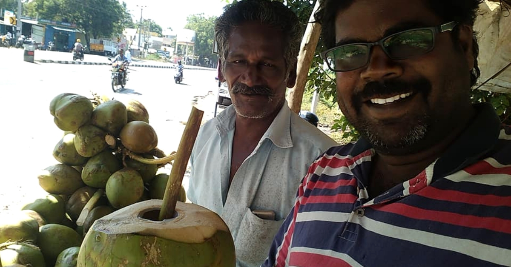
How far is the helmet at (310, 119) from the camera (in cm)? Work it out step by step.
Opposite edges: (300, 111), (318, 122)
Actual size ≈ 27.9 cm
Apparent size = √((318 - 300)² + (122 - 111)²) = 21 px
Focal length ≈ 390 px
Depth = focal length × actual size / apparent size = 390 × 27.9 / 21 = 518.1 cm
